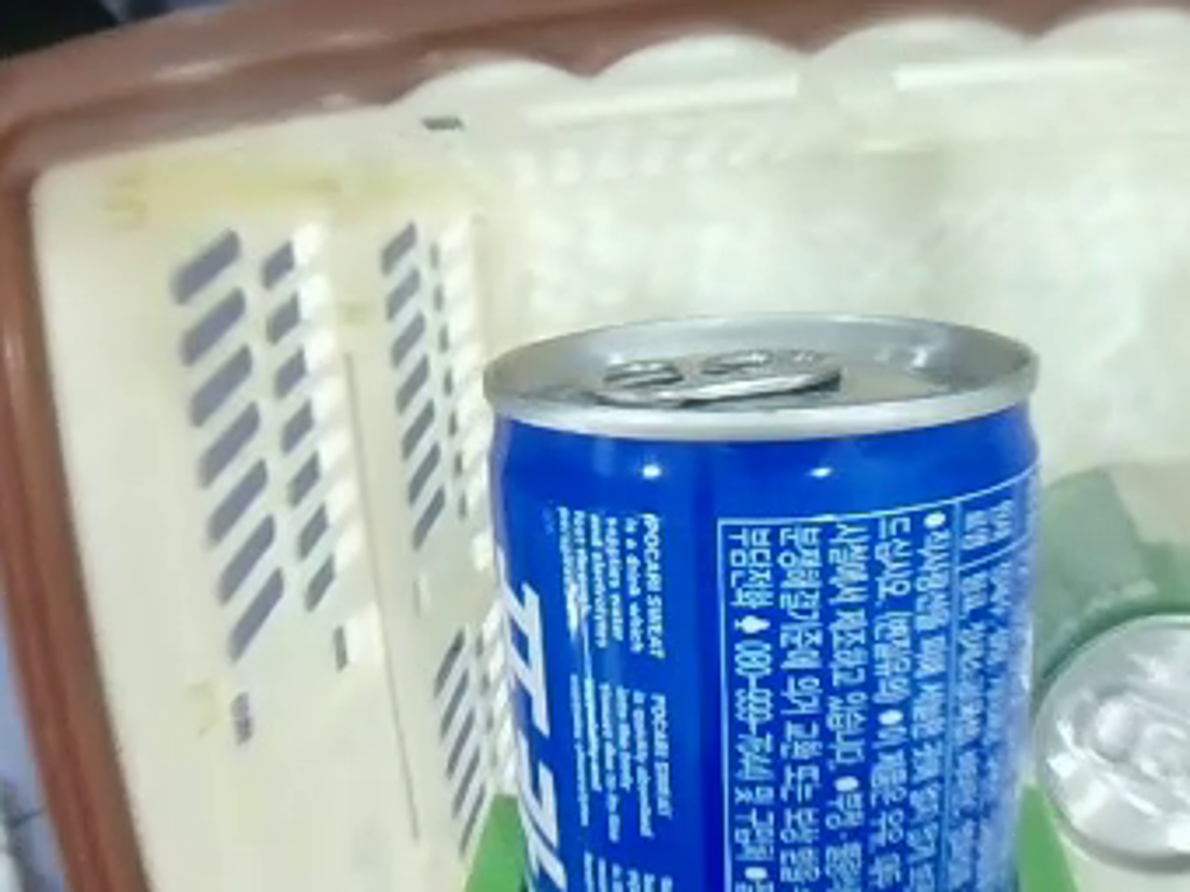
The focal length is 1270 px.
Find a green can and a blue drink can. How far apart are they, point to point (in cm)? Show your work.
Green can: at (1163, 694), depth ≈ 21.5 cm
Blue drink can: at (761, 519), depth ≈ 9.7 cm
Offset in the image plane ≈ 8.7 cm
Depth offset = 21.5 - 9.7 = 11.8 cm
Distance = √(offset in the image plane² + depth offset²) = √(8.7² + 11.8²) = 14.7 cm
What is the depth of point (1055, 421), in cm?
33.4
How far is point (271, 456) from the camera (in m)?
0.24
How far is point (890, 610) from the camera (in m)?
0.10
